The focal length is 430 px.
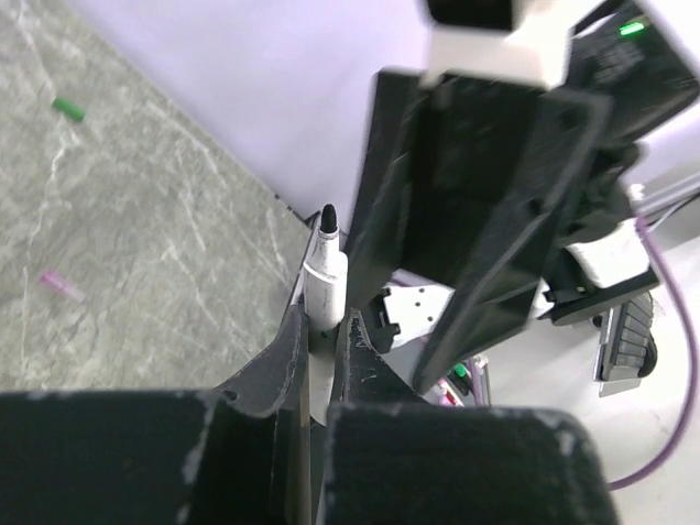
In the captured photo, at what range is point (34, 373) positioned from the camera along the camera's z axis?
1.133ft

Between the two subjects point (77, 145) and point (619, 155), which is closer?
point (619, 155)

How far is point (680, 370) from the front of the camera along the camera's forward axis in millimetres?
1065

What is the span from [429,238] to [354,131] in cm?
50.8

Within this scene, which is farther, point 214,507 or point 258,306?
point 258,306

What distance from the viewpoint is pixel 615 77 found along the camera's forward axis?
209mm

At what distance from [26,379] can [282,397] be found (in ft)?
1.214

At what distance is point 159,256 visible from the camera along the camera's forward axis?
485mm

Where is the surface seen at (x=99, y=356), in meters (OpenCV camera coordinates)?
(-0.229, 0.085, 0.389)

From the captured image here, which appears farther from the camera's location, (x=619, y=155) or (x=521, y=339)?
(x=521, y=339)

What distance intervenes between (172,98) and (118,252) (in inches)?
12.80

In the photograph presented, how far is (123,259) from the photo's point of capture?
452mm

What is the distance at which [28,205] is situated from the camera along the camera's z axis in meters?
0.403

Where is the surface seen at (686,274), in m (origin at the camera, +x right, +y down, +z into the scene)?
(0.687, 0.025, 0.872)

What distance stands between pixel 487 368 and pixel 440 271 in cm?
90.9

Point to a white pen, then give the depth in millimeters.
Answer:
[325,274], 118 millimeters

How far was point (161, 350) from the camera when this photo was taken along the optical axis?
0.437 meters

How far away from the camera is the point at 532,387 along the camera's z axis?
1.166 m

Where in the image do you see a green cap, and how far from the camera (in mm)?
[69, 106], 482 mm
